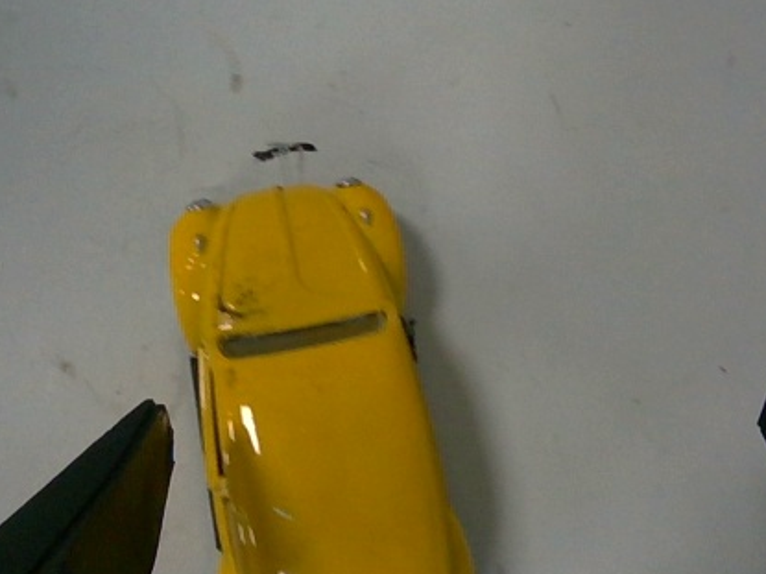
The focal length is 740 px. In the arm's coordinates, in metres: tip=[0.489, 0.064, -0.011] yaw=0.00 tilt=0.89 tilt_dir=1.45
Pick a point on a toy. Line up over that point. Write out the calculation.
Toy: at (346, 560)
Going straight down, the gripper lands at: (402, 425)
Offset right in the image ≈ -0.009 m
Offset up in the image ≈ -0.021 m
Image right, in the arm's axes = (cos(yaw), sin(yaw)) = (cos(0.00), sin(0.00)) = (1.000, 0.000)
Image up, in the arm's axes = (-sin(yaw), cos(yaw)) = (0.000, 1.000)
Move = offset right · image right + offset up · image up = -0.009 · (1.000, 0.000) + (-0.021) · (0.000, 1.000) = (-0.009, -0.021) m
Goal = tip + move = (0.489, 0.064) + (-0.009, -0.021) = (0.480, 0.043) m
Length of the move = √((-0.009)² + (-0.021)²) = 0.023 m
Lined up to begin with (within 0.02 m)? 0.023 ≥ 0.02, so no
